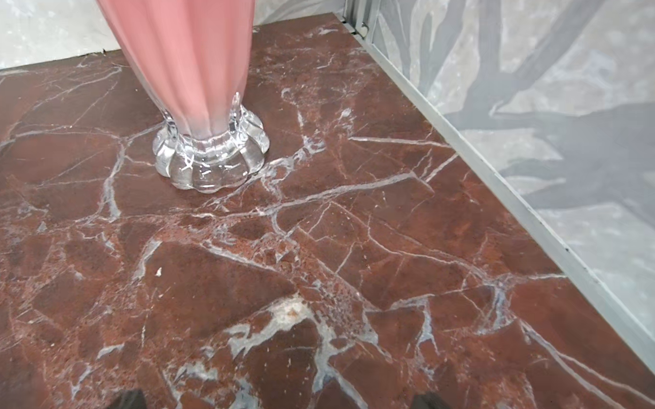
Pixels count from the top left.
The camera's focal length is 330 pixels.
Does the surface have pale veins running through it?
Yes, pale veins run all across the surface.
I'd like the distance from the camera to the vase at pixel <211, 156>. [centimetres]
23.1 centimetres
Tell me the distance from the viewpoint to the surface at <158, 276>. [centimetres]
19.4 centimetres
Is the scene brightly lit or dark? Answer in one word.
Bright
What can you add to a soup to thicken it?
A cornstarch slurry
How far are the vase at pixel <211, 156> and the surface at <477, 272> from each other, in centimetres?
19.5 centimetres
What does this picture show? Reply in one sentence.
A fluted glass with a clear base and pink contents or coloring stands on a reddish-brown marble-patterned surface beside pale grey patterned walls.
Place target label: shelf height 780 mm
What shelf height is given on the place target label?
780 mm
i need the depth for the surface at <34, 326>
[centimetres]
16.4 centimetres
